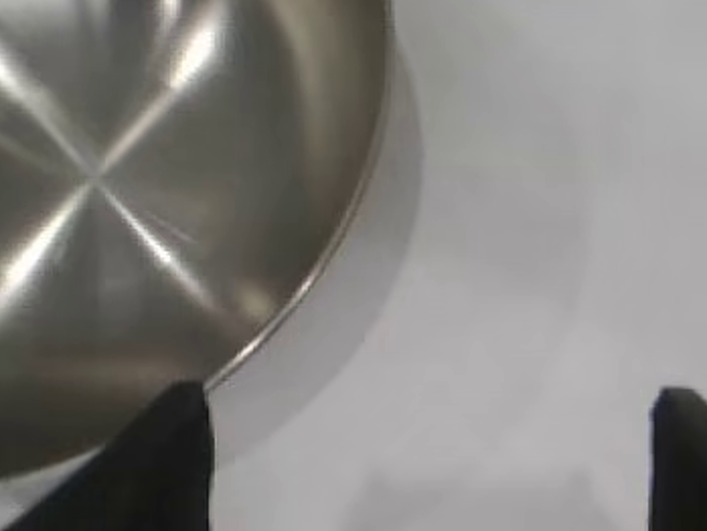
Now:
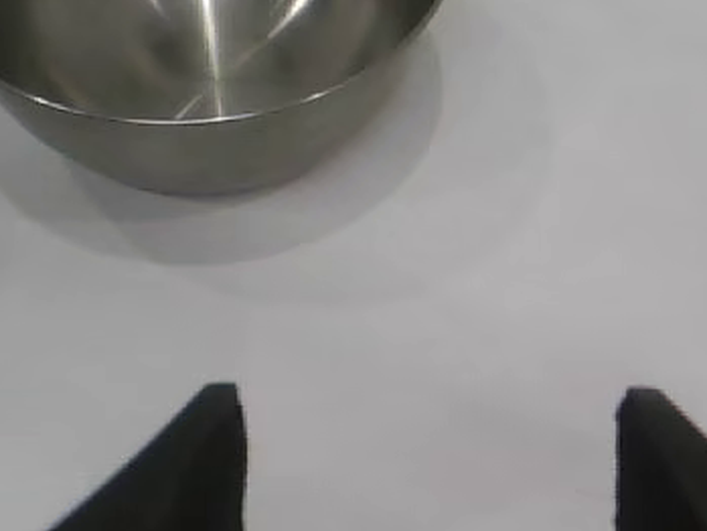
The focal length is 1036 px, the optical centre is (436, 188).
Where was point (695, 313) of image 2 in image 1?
out of view
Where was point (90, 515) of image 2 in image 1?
on the gripper
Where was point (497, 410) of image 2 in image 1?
out of view
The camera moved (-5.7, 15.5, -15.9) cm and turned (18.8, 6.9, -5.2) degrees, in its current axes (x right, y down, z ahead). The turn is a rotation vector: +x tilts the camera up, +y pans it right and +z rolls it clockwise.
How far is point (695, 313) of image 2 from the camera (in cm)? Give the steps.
Match in image 1: out of view, so can't triangulate
Depth by eye ≈ 41.7 cm
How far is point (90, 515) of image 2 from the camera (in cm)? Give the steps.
Match in image 1: it moves with the camera, so can't triangulate
Depth by eye ≈ 8.9 cm
